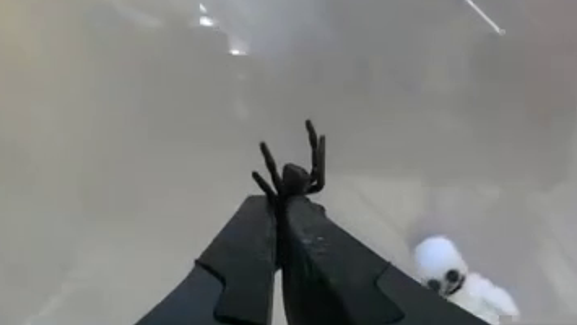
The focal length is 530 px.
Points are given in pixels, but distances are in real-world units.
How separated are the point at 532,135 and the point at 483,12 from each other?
0.03 metres

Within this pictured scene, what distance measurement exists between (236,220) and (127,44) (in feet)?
0.20

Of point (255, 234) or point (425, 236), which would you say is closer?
point (255, 234)

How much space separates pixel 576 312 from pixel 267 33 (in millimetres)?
107

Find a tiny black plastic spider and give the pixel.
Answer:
(291,168)

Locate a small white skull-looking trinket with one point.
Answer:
[446,267]

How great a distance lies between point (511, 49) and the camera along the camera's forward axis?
0.12m

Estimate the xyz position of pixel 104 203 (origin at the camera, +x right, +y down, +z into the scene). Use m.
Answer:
(-0.052, 0.012, 0.145)

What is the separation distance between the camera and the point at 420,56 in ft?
0.41

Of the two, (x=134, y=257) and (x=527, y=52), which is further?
(x=134, y=257)

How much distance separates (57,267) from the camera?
15.3 centimetres

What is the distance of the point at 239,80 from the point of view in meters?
0.13

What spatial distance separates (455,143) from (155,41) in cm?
7.8

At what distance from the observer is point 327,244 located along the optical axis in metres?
0.09

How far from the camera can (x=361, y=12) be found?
0.405 feet

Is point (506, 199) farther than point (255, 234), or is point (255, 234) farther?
point (506, 199)

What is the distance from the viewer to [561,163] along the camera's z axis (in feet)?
0.43

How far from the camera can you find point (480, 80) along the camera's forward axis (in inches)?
4.99

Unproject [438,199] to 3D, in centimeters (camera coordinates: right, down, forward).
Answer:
(3.7, 0.9, 13.7)
